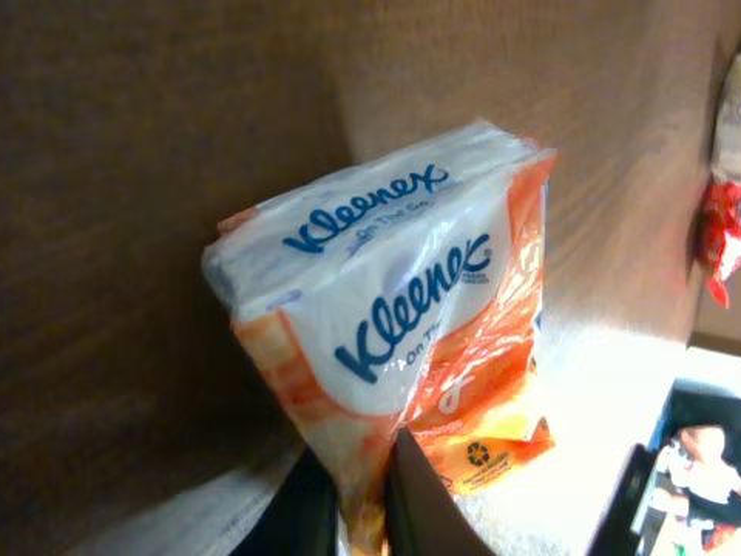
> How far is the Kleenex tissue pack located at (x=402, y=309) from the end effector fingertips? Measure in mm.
Approx. 34 mm
